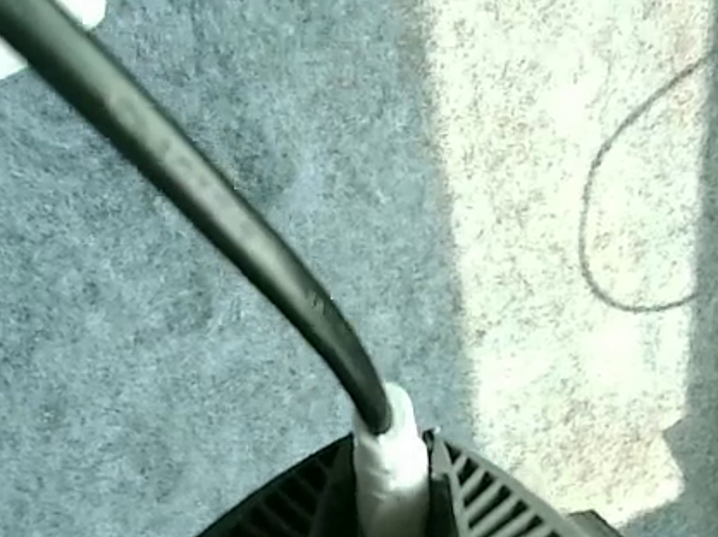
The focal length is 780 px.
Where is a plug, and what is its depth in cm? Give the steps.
Position in the image: (389, 499)
Edge pixels: (356, 484), (427, 485)
Span in pixels = √((427 − 356)² + (485 − 484)²) = 71 px
Actual span ≈ 1.1 cm
Depth = focal length × actual span ÷ span in pixels = 780 × 1.1 ÷ 71 = 12.1 cm
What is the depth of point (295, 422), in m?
0.291
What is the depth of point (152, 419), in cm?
26.5
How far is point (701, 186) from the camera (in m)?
0.311
